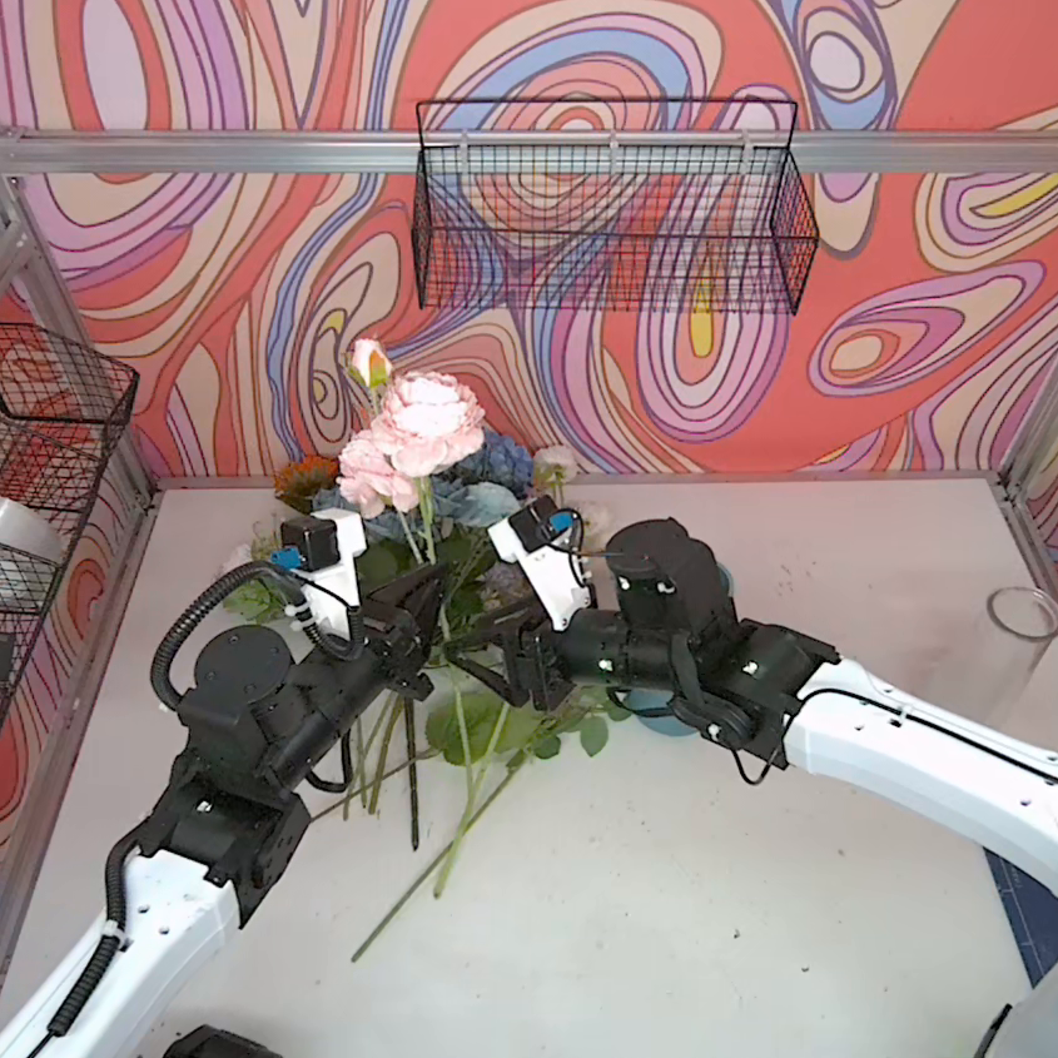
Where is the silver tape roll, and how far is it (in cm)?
(9, 552), 71.2 cm
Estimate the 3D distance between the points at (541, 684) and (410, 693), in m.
0.09
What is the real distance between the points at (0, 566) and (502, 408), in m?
0.64
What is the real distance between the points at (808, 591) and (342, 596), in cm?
72.7
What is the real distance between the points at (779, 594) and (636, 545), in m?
0.57
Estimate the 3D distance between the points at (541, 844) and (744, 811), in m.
0.21
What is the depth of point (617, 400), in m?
1.20
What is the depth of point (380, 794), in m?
0.95
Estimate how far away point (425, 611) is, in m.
0.70
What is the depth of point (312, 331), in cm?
111.1
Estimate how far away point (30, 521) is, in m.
0.75
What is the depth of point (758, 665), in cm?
59.2
